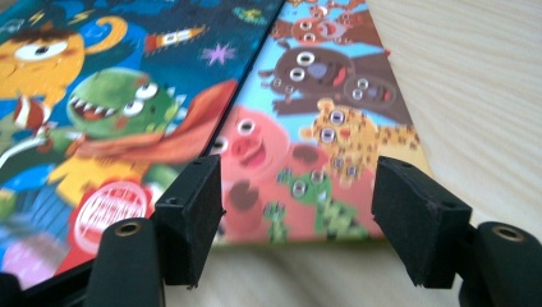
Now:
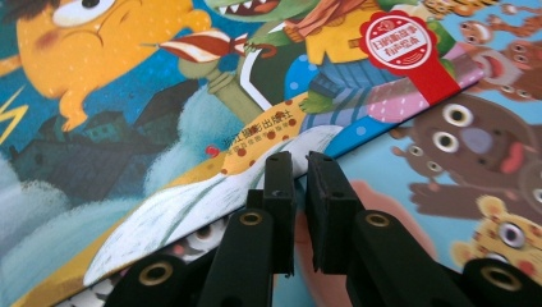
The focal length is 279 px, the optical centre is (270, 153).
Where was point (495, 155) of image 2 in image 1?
[329, 77]
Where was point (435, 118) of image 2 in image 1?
[291, 62]
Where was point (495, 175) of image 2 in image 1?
[328, 88]
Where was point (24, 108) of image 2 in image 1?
out of view
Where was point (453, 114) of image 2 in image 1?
[302, 58]
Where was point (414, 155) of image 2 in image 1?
[276, 85]
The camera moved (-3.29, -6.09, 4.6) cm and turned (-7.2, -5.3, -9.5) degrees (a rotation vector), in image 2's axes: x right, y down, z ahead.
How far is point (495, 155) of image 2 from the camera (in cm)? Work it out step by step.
Match in image 1: (329, 77)
Lens distortion: small
Corrected for the turn = (329, 77) rotated by (7.2, 5.3, 9.5) degrees = (375, 49)
Parallax in x = 375 − 495 = -120 px
Pixels from centre = 375 − 270 = 105 px
Depth = (focal length × move right − pixels from centre × move ahead) ÷ parallax = (279 × (-3.29) − 105 × 4.6) ÷ (-120) = (-917.91 − 483) ÷ (-120) = -1400.91 ÷ (-120) = 11.7 cm
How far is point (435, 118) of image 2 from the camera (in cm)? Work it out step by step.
Match in image 1: (291, 62)
Lens distortion: small
Corrected for the turn = (291, 62) rotated by (7.2, 5.3, 9.5) degrees = (338, 27)
Parallax in x = 338 − 435 = -97 px
Pixels from centre = 338 − 270 = 68 px
Depth = (focal length × move right − pixels from centre × move ahead) ÷ parallax = (279 × (-3.29) − 68 × 4.6) ÷ (-97) = (-917.91 − 312.8) ÷ (-97) = -1230.71 ÷ (-97) = 12.7 cm
